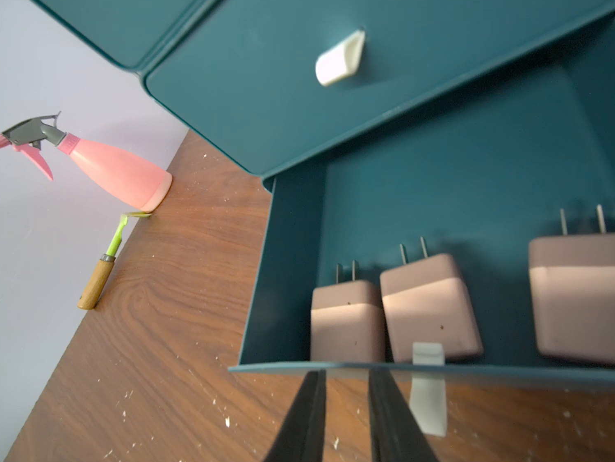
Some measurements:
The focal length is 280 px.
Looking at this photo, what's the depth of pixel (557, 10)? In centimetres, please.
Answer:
About 9.0 centimetres.
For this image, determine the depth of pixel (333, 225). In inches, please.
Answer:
8.4 inches.
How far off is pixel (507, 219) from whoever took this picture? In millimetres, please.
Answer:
Depth: 135 millimetres.
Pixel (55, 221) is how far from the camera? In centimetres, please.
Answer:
Its depth is about 53.1 centimetres.
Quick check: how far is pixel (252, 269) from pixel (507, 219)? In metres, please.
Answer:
Best guess: 0.214 metres.
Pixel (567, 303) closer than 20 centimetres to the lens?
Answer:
yes
